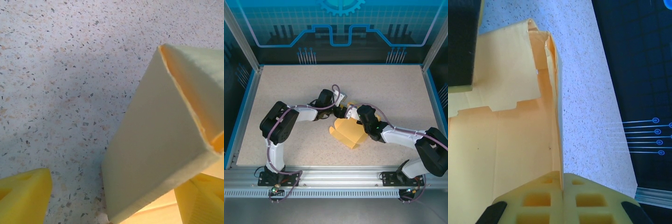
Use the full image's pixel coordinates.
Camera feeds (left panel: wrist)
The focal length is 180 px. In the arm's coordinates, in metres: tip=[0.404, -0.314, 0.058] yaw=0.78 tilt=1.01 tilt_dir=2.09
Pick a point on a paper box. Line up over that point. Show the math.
Paper box: pixel (161, 140)
Spot straight below the gripper: (112, 178)
Error right in the picture ≈ 0.002 m
Error up in the picture ≈ 0.008 m
Picture right, in the arm's axes = (cos(yaw), sin(yaw)) = (cos(0.78), sin(0.78)) = (0.711, 0.703)
Picture up, in the arm's axes = (-sin(yaw), cos(yaw)) = (-0.703, 0.711)
Move = error right * picture right + error up * picture up = 0.002 * (0.711, 0.703) + 0.008 * (-0.703, 0.711) = (-0.004, 0.007) m
New position = tip + move = (0.404, -0.314) + (-0.004, 0.007) = (0.400, -0.307) m
Length of the move = sqrt((-0.004)^2 + 0.007^2) = 0.008 m
Lined up before the move (within 0.02 m)? 0.008 < 0.02, so yes
